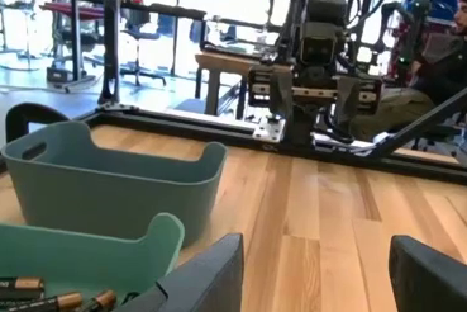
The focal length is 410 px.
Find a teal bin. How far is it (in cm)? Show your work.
Location: (95, 190)
Opposite edges: (8, 166), (215, 196)
Apparent span = √((215 - 8)² + (196 - 166)²) = 209 px
True span ≈ 18.6 cm
Depth = focal length · true span / apparent span = 410 · 18.6 / 209 = 36.5 cm
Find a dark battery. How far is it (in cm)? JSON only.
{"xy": [53, 306], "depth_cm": 29.9}
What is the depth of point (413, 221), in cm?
57.5
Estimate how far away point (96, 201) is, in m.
0.38
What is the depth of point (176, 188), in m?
0.37
